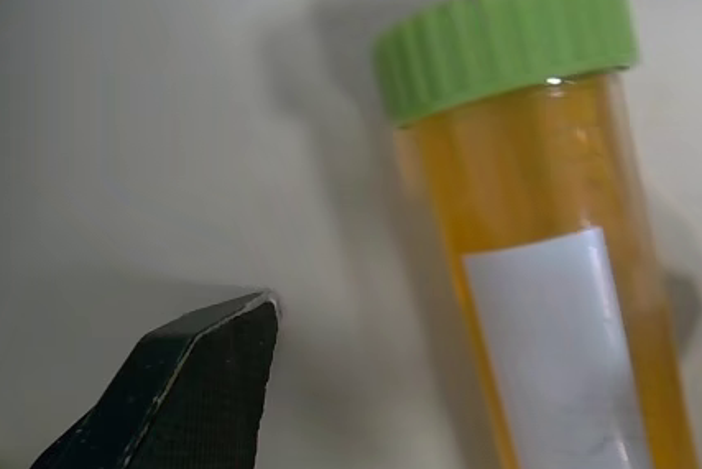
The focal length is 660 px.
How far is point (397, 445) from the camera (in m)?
0.106
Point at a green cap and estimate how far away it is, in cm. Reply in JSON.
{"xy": [513, 35], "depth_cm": 7.6}
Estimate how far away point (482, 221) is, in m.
0.084
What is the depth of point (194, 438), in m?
0.071
